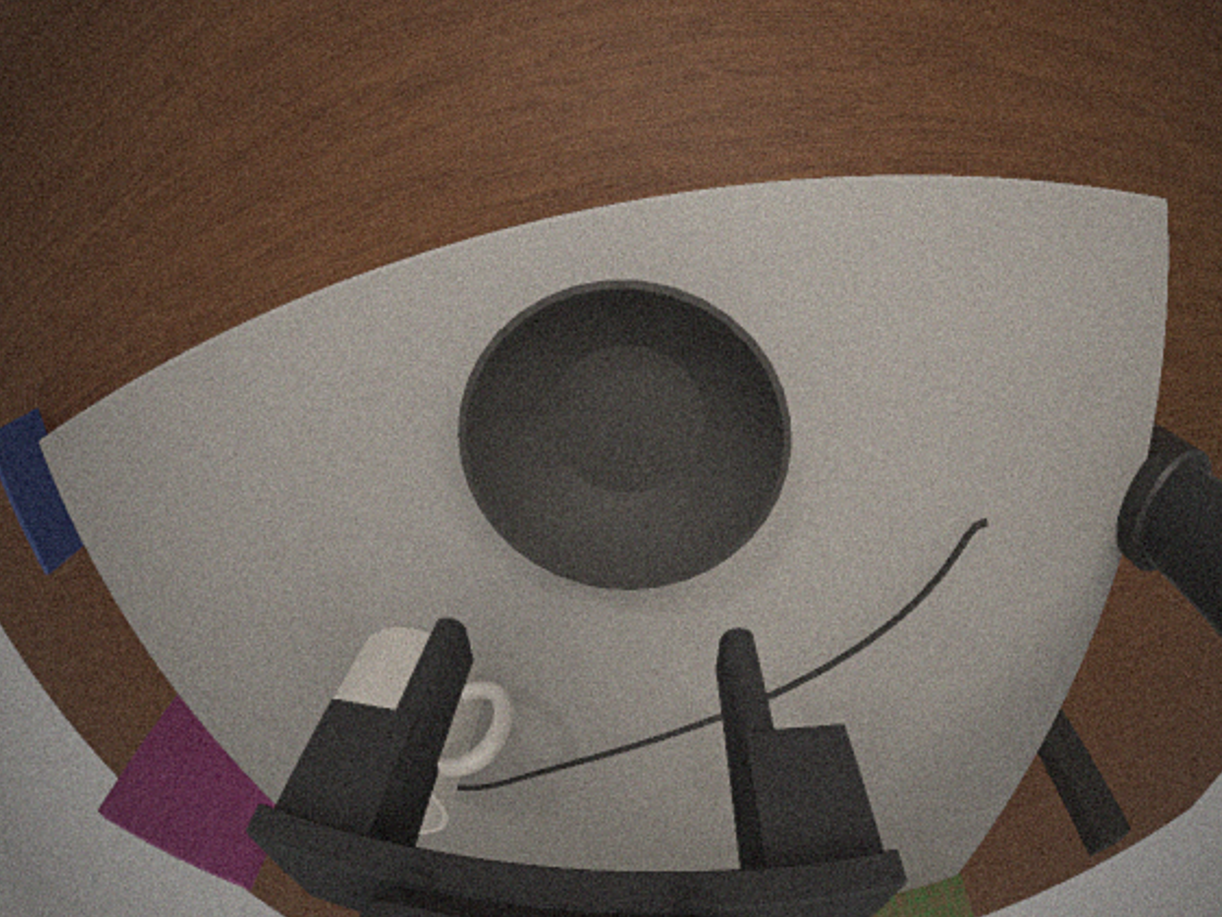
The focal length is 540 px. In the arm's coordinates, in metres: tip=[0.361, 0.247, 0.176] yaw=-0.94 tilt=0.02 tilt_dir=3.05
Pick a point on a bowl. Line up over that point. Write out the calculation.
Bowl: pixel (624, 434)
Spot straight below the gripper: (623, 429)
Offset right in the picture ~ 0.000 m
Offset up in the picture ~ -0.003 m
Picture right, in the arm's axes = (cos(yaw), sin(yaw)) = (cos(-0.94), sin(-0.94)) = (0.590, -0.808)
Picture up, in the arm's axes = (-sin(yaw), cos(yaw)) = (0.808, 0.590)
Move = offset right * picture right + offset up * picture up = 0.000 * (0.590, -0.808) + (-0.003) * (0.808, 0.590) = (-0.002, -0.002) m
Goal = tip + move = (0.361, 0.247) + (-0.002, -0.002) = (0.359, 0.245) m
Distance to move = sqrt((-0.002)**2 + (-0.002)**2) = 0.003 m
Lined up already (within 0.02 m)? 0.003 < 0.02, so yes
